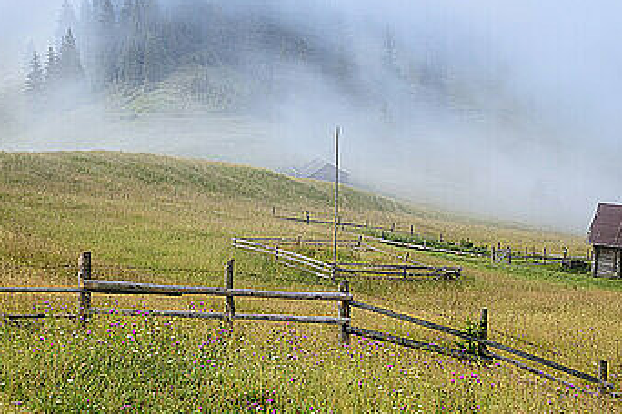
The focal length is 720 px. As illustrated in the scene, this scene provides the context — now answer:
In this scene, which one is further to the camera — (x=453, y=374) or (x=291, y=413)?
(x=453, y=374)

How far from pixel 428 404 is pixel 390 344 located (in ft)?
15.4

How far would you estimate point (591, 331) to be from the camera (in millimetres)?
20857

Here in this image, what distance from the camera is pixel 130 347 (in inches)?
387

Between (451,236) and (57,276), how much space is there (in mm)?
49038

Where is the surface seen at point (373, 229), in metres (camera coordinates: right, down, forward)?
(4.86, 1.74, 56.27)

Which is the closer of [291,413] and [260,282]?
[291,413]

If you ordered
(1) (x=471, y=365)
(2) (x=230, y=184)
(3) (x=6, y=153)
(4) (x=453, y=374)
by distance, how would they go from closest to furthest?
1. (4) (x=453, y=374)
2. (1) (x=471, y=365)
3. (3) (x=6, y=153)
4. (2) (x=230, y=184)

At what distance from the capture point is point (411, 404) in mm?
8204

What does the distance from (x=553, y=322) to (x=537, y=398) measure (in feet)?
45.6

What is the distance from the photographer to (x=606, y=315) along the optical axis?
25578mm

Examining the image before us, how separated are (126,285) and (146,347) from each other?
186 centimetres

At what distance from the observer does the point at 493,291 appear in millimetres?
31630

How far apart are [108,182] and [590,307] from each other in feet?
141

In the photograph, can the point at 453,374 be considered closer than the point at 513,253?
Yes

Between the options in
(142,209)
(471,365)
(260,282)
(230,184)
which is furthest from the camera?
(230,184)

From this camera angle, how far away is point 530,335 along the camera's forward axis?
19614mm

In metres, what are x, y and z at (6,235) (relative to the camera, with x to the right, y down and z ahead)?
(-11.74, 1.07, 28.10)

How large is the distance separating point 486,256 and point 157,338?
40.6m

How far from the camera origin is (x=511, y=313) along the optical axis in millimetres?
24592

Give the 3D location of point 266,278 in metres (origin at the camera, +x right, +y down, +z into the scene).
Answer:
(-1.74, 2.79, 28.43)

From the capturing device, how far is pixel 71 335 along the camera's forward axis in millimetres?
10463

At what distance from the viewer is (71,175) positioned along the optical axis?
2329 inches
